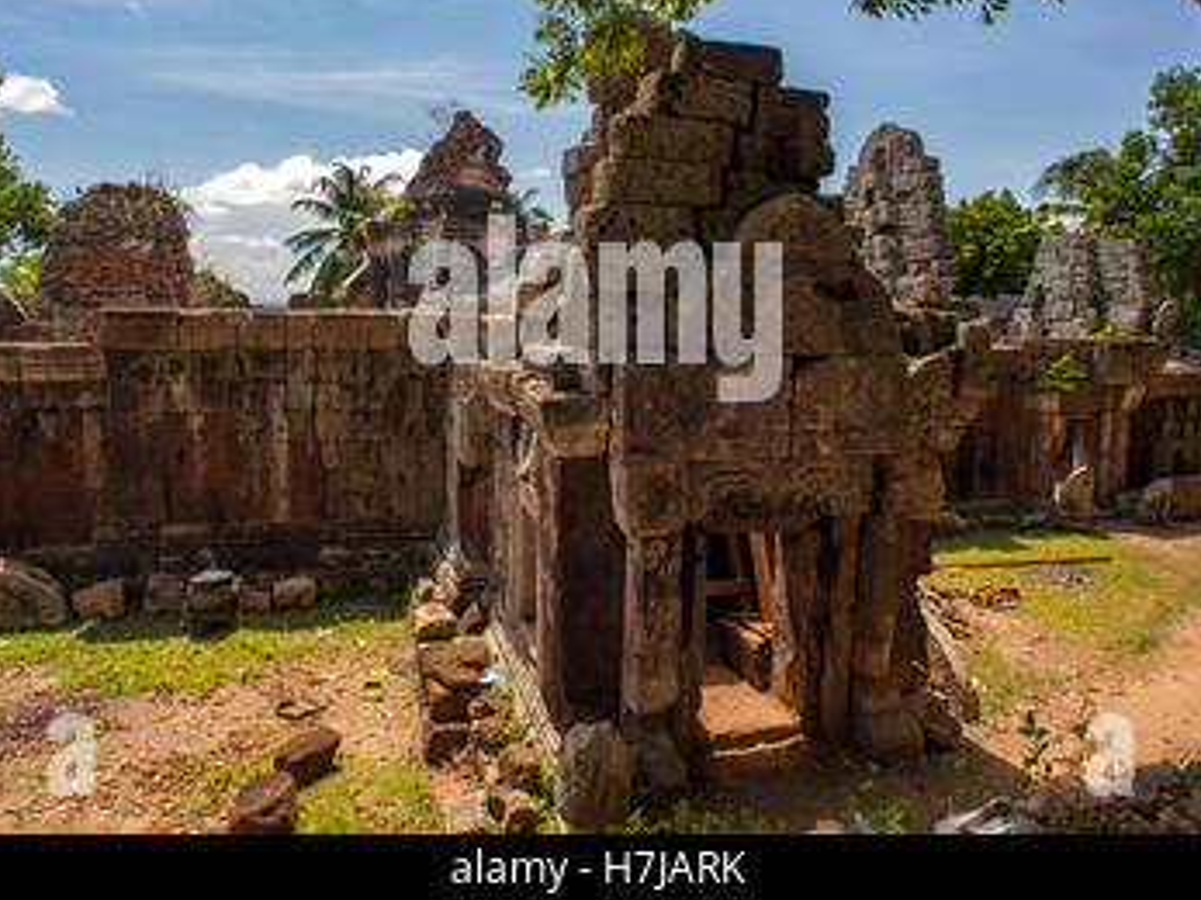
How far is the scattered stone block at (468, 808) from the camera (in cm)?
452.0
